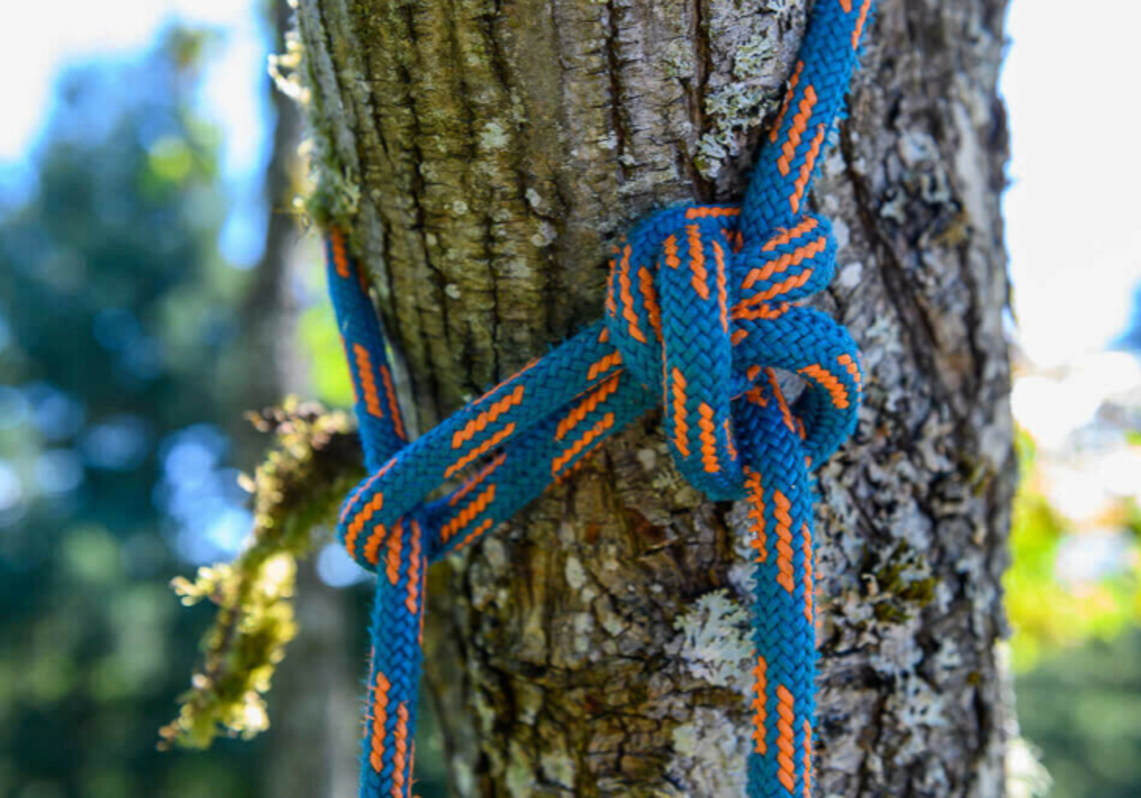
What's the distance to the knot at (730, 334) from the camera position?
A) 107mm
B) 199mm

B

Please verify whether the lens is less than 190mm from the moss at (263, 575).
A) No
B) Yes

A

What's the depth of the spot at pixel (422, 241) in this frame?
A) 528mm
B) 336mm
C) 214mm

C

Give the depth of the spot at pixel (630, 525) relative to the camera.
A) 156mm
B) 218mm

B

